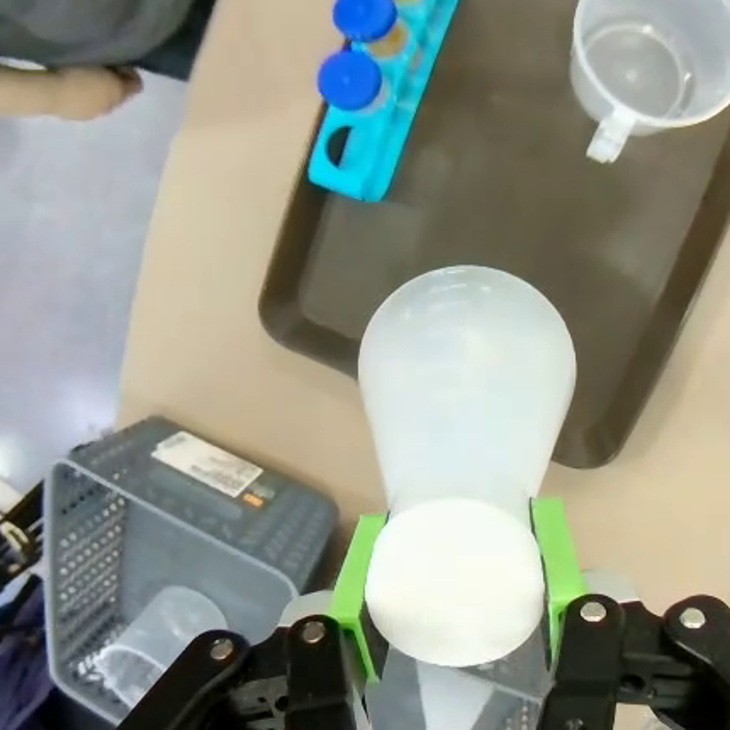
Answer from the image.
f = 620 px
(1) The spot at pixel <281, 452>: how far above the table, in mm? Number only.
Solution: 0
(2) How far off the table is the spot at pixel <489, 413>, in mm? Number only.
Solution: 287
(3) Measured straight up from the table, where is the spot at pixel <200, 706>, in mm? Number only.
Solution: 384
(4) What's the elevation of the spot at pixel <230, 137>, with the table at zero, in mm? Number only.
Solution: 0
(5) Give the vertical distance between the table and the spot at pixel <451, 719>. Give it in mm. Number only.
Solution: 107
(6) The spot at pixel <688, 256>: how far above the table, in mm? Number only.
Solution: 15
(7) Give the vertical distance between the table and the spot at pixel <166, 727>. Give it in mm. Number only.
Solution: 391
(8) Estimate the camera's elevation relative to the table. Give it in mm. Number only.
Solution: 444
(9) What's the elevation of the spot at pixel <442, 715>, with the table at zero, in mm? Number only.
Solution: 104
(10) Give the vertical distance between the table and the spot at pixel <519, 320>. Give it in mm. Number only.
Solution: 239
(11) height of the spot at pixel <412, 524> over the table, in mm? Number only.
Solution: 340
